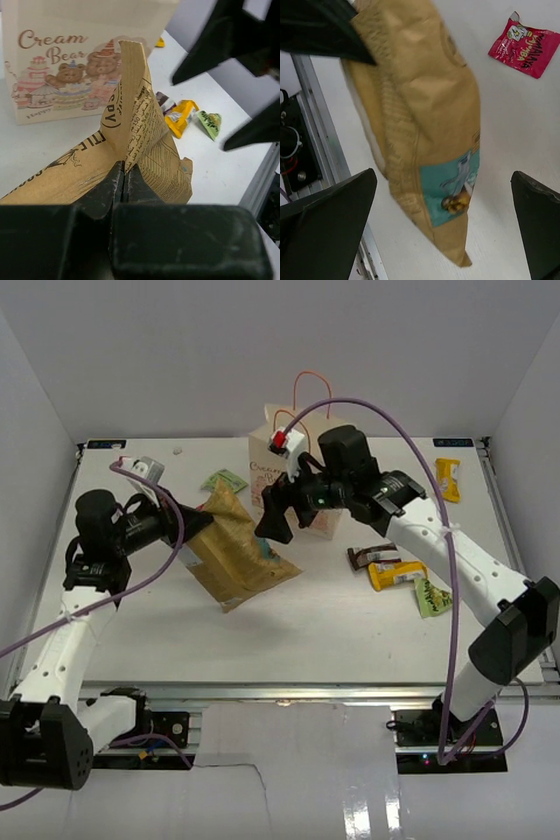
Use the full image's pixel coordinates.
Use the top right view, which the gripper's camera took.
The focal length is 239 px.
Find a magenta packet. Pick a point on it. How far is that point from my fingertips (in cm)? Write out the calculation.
Where the fingertips would meet: at (443, 176), depth ≈ 14.9 cm
Magenta packet: at (527, 45), depth ≈ 42.0 cm
Forward = object depth - fingertip depth = 42.0 - 14.9 = 27.1 cm
Right of the fingertips ≈ 13.7 cm
Down from the fingertips ≈ -20.1 cm
Straight-line distance = √(forward² + right² + down²) = √(27.1² + 13.7² + (-20.1)²) = 36.4 cm
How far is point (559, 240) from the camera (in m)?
0.085
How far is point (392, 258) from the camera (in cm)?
41.3
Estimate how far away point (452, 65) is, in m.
0.148
